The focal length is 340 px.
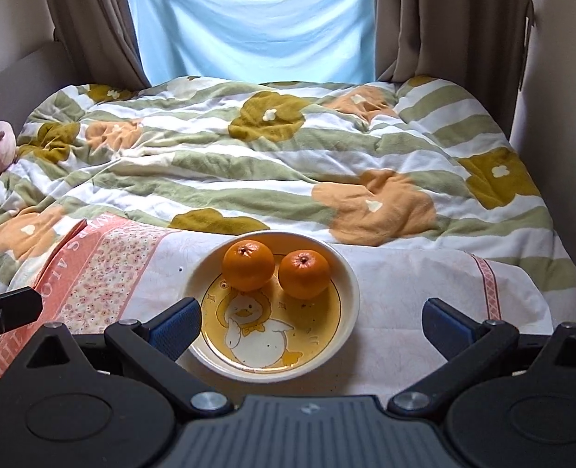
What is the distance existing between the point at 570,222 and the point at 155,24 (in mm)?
1911

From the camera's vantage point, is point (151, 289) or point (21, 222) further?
point (21, 222)

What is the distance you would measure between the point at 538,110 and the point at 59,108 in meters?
1.898

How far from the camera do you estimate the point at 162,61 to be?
1.519m

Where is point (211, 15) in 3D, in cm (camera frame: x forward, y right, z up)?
(133.4, -36.9, 99.7)

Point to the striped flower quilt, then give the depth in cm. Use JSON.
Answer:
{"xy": [258, 157], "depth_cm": 91.9}

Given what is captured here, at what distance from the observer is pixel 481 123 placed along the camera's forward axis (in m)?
0.896

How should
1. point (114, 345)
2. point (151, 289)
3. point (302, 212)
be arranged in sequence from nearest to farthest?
1. point (114, 345)
2. point (151, 289)
3. point (302, 212)

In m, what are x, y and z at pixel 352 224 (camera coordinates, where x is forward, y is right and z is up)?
(0.724, 0.136, 0.019)

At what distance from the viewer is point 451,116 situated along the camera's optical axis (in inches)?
37.42

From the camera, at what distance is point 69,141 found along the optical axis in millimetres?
1039

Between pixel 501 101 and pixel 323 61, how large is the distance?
2.616ft

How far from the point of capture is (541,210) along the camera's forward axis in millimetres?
622

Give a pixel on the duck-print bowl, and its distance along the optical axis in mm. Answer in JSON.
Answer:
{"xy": [346, 305], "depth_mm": 370}

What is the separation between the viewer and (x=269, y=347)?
1.168 ft

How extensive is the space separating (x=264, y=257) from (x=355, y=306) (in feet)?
0.378

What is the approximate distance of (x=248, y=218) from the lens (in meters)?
0.772

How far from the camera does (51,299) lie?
0.425 metres
